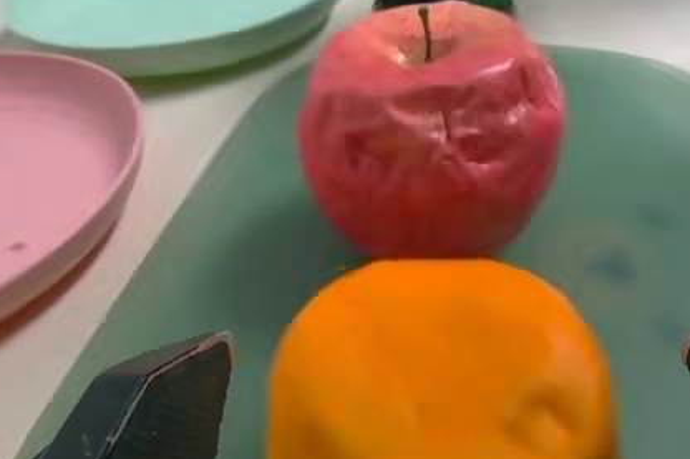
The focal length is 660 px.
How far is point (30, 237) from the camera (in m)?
0.233
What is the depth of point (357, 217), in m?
0.183
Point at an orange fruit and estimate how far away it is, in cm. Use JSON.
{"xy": [443, 449], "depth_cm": 10.1}
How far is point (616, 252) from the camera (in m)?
0.209
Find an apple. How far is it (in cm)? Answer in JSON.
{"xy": [433, 115], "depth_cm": 16.5}
